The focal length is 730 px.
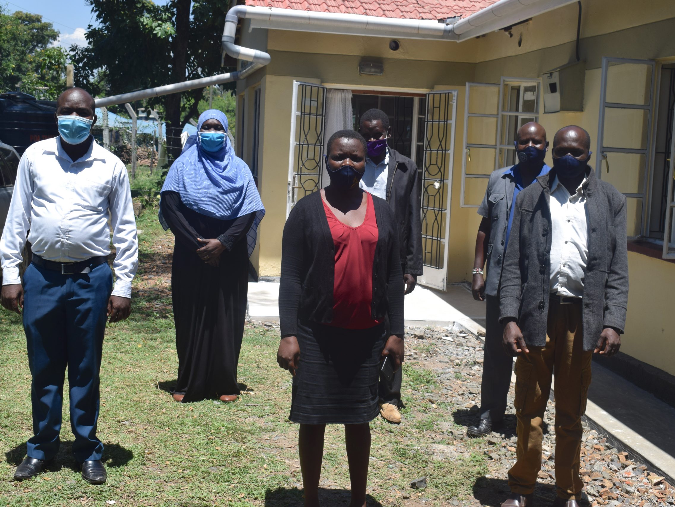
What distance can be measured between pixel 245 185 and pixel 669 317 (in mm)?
3431

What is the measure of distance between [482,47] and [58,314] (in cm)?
744

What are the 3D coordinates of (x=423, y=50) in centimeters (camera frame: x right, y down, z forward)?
(113, -269, 963)

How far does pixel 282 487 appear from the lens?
3.97 m

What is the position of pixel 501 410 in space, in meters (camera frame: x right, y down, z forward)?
(1.10, 1.05, 4.89)

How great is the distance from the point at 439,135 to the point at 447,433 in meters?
5.47

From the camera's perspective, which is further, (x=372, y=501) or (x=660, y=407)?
(x=660, y=407)

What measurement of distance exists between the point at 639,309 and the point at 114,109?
3410 cm

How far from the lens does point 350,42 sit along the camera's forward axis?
9460 millimetres

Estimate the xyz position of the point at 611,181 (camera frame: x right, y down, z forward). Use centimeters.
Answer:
(250, -66, 660)

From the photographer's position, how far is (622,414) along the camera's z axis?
5.13 metres

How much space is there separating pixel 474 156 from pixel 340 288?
6715mm

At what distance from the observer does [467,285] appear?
982cm

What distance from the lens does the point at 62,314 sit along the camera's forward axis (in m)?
3.83

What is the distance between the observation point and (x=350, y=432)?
3.43 m

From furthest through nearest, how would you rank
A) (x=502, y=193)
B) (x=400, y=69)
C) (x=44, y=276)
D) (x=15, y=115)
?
(x=15, y=115) > (x=400, y=69) > (x=502, y=193) > (x=44, y=276)

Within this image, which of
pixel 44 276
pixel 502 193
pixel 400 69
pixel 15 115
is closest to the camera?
pixel 44 276

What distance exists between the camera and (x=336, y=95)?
32.9 feet

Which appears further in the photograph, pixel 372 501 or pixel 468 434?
pixel 468 434

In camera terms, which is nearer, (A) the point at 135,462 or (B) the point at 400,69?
(A) the point at 135,462

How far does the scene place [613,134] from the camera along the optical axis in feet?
21.7

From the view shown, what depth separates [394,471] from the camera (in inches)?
168

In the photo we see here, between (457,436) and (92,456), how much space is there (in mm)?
2304
